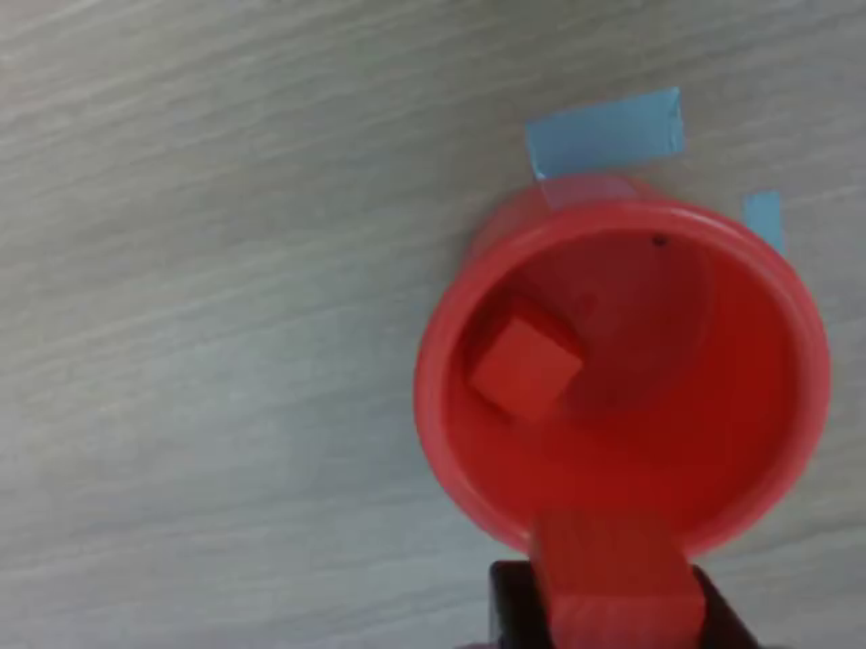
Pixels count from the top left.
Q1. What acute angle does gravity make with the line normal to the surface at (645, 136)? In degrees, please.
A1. 0°

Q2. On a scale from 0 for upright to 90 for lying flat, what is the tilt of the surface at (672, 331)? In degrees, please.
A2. 79°

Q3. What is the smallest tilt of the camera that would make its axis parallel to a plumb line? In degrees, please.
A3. 22°

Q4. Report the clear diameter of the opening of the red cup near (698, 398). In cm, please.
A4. 9 cm

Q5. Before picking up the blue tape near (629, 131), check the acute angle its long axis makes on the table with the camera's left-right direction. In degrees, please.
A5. 12°

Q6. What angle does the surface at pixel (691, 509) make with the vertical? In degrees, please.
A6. 3°

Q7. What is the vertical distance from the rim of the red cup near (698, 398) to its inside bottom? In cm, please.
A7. 7 cm

